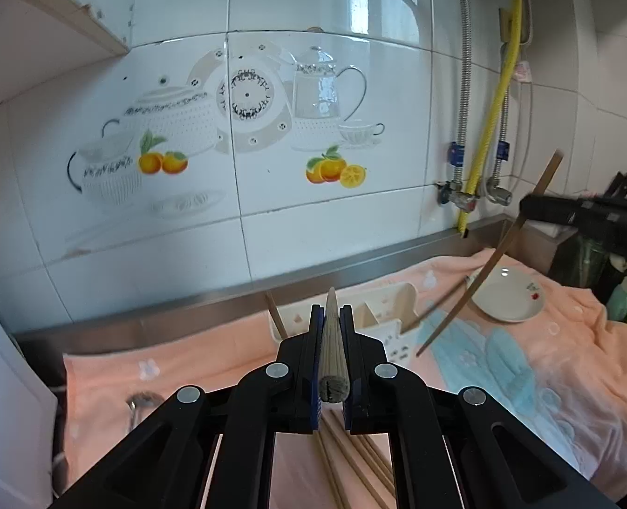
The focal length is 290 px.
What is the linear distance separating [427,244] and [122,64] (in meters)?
0.580

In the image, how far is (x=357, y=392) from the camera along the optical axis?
0.072 meters

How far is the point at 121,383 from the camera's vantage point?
36.1cm

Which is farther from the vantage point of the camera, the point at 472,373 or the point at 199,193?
the point at 472,373

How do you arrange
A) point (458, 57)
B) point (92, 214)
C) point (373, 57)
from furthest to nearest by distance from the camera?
point (458, 57), point (373, 57), point (92, 214)

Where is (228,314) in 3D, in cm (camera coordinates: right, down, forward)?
(-13.0, 9.2, 41.8)

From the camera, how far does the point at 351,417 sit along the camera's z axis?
6.6 cm

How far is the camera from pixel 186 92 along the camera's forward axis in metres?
0.278

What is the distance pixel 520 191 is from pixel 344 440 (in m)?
0.674

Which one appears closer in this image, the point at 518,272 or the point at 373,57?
the point at 373,57

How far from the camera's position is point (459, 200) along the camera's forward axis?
46.6 cm

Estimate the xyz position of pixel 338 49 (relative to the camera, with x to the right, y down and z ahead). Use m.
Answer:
(0.030, -0.279, 0.317)

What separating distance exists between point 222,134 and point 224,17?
0.155m

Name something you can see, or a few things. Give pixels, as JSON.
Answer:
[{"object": "orange towel", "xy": [585, 360]}, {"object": "cream utensil holder", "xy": [387, 313]}]

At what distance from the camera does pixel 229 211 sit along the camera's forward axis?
375 millimetres

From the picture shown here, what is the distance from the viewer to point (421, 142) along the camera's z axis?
0.439 m

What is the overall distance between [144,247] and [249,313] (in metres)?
0.187

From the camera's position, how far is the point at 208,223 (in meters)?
0.370
